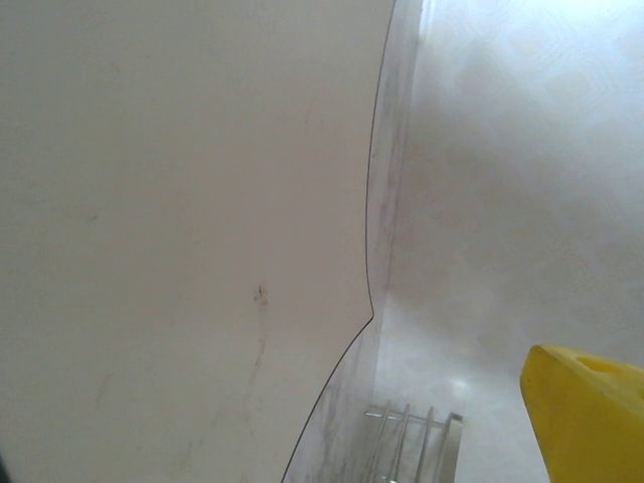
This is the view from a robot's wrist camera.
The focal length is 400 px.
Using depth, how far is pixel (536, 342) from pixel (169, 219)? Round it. 0.40 meters
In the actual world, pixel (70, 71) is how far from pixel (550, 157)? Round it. 0.35 meters
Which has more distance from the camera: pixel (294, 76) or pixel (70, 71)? Pixel (294, 76)
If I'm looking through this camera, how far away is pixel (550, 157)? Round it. 0.32 meters
